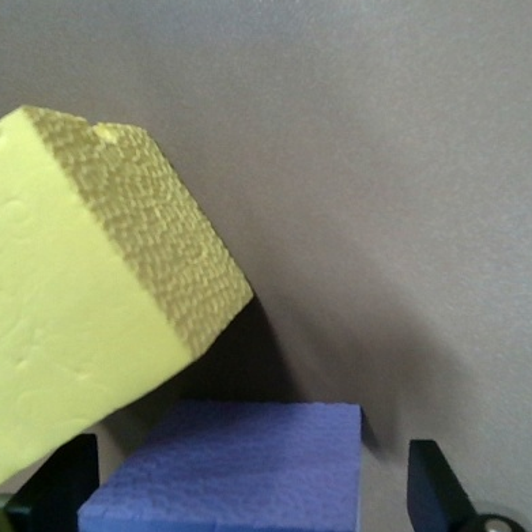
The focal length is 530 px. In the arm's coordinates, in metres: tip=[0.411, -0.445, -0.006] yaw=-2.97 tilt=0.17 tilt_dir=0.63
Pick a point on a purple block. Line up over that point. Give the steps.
Purple block: at (227, 479)
Spot straight below the gripper: (256, 461)
Gap right in the image ≈ 0.002 m
Gap up in the image ≈ 0.019 m (measured in the arm's xy plane; from this camera angle, the point appears below the landing spot)
Image right, in the arm's axes = (cos(yaw), sin(yaw)) = (cos(-2.97), sin(-2.97)) = (-0.985, -0.171)
Image up, in the arm's axes = (-sin(yaw), cos(yaw)) = (0.171, -0.985)
Move = gap right × image right + gap up × image up = 0.002 × (-0.985, -0.171) + 0.019 × (0.171, -0.985) = (0.001, -0.019) m
Goal = tip + move = (0.411, -0.445) + (0.001, -0.019) = (0.412, -0.464) m
Distance to move = √(0.001² + (-0.019)²) = 0.019 m
Lined up already (within 0.02 m)? 0.019 < 0.02, so yes
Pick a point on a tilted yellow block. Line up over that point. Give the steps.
Tilted yellow block: at (40, 304)
Spot straight below the gripper: (256, 461)
Gap right in the image ≈ -0.027 m
Gap up in the image ≈ 0.066 m
Image right, in the arm's axes = (cos(yaw), sin(yaw)) = (cos(-2.97), sin(-2.97)) = (-0.985, -0.171)
Image up, in the arm's axes = (-sin(yaw), cos(yaw)) = (0.171, -0.985)
Move = gap right × image right + gap up × image up = -0.027 × (-0.985, -0.171) + 0.066 × (0.171, -0.985) = (0.038, -0.060) m
Goal = tip + move = (0.411, -0.445) + (0.038, -0.060) = (0.449, -0.505) m
Distance to move = √(0.038² + (-0.060)²) = 0.071 m
Lined up already (within 0.02 m)? 0.071 ≥ 0.02, so no
